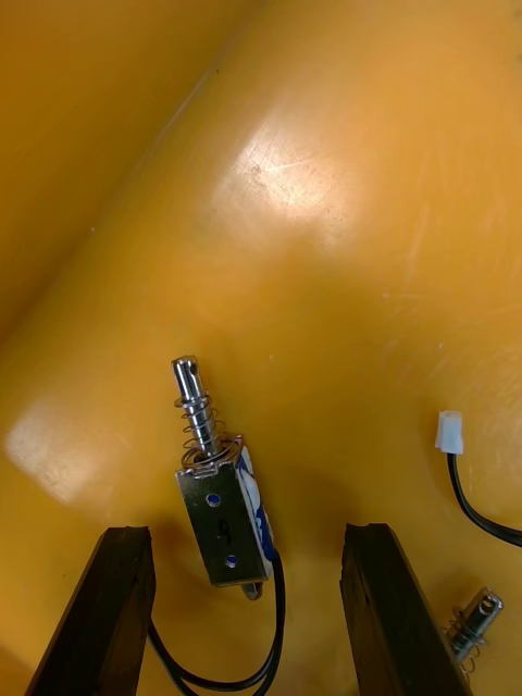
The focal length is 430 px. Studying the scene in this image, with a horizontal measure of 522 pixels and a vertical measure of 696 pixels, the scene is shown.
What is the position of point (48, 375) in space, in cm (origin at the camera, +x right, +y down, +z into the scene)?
(-5.1, 1.0, 10.7)

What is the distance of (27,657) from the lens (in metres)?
0.122

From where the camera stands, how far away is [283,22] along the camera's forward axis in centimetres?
9.0

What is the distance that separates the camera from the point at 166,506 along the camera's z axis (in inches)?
4.33

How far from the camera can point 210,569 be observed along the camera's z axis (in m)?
0.094

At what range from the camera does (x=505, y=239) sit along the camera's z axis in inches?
3.63

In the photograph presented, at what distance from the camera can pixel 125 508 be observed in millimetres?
111

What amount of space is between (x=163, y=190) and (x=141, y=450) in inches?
2.50

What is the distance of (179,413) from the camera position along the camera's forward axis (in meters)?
0.105

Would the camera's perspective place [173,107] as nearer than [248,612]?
Yes

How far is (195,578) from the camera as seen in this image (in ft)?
0.370

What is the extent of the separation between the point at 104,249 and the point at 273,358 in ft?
0.155

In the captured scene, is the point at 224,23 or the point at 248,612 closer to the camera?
the point at 224,23

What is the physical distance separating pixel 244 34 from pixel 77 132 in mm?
43

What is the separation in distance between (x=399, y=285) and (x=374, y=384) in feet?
0.077

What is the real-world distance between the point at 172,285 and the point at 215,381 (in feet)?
0.082

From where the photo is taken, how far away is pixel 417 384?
0.099 meters

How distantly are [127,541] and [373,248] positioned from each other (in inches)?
3.36

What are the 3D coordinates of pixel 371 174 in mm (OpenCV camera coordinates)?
(26, -36, 93)

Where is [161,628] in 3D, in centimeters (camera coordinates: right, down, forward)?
(-2.5, 8.0, 11.6)
